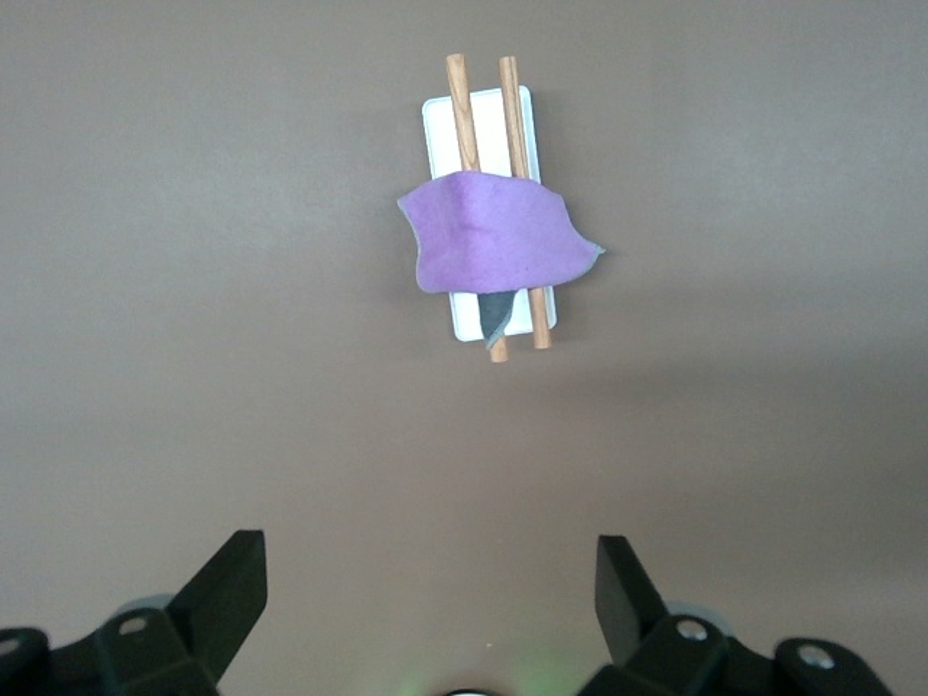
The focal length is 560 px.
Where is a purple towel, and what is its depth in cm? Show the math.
Location: (495, 232)
Edge pixels: (494, 176), (508, 288)
Size in the image = √((508 − 494)² + (288 − 176)²) = 113 px
Real size ≈ 8.7 cm
Distance = focal length × real size ÷ size in the image = 560 × 8.7 ÷ 113 = 43.1 cm
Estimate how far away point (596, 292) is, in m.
0.587
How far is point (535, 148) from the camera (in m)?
0.553
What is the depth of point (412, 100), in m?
0.549
